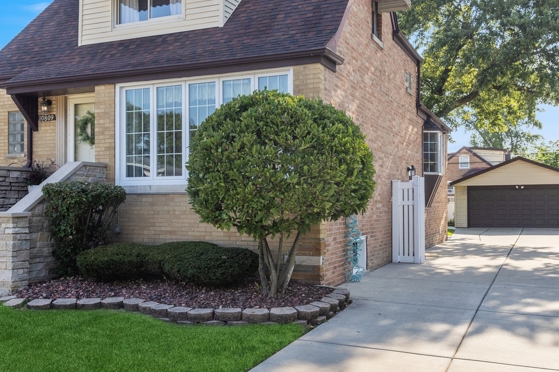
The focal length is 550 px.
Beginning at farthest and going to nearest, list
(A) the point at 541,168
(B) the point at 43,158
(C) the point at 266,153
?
(A) the point at 541,168, (B) the point at 43,158, (C) the point at 266,153

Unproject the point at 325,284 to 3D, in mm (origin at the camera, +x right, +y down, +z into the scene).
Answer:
(707, 1533, 8452)

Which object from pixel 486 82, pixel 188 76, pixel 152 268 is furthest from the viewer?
pixel 486 82

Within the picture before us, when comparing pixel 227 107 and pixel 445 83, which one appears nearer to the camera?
pixel 227 107

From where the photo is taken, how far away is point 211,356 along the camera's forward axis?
16.2ft

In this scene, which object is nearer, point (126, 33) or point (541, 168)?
point (126, 33)

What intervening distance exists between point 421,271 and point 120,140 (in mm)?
6264

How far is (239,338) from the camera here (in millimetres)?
5526

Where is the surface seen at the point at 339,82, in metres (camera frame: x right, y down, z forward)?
(1.00, -1.75, 9.35)

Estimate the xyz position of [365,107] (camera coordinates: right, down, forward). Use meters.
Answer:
(1.68, -1.54, 10.85)

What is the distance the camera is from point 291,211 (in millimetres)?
6620

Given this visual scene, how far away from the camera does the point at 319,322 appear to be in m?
6.38

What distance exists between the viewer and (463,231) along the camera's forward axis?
25383 mm

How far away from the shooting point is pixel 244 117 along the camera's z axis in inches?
267

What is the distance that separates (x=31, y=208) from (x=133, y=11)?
16.0ft

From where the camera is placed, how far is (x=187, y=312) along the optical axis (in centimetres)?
637

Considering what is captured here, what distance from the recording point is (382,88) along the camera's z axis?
39.8 feet

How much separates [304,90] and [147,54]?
319cm

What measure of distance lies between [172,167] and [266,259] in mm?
2966

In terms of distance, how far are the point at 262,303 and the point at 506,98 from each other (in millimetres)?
18308

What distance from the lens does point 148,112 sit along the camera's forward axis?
9.76 metres

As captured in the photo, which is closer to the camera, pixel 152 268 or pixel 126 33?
pixel 152 268

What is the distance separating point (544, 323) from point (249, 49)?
5.85 m
